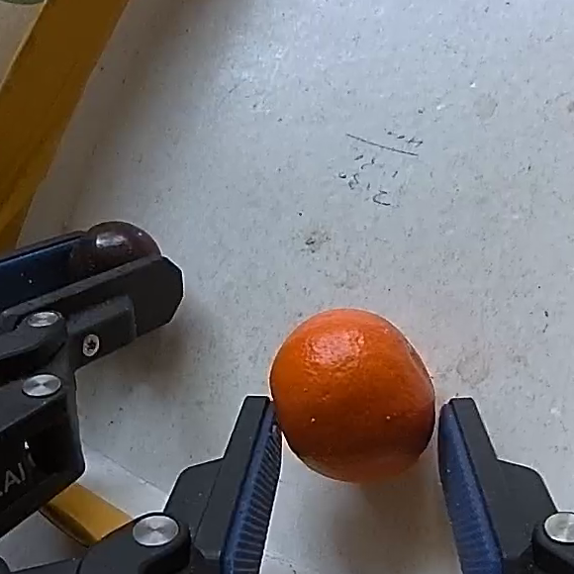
Vertical direction in the photo, the orange fruit @ (351, 391) to the tray @ (390, 39): up.
Judged by distance to the camera, the orange fruit @ (351, 391) versus the tray @ (390, 39) is closer.
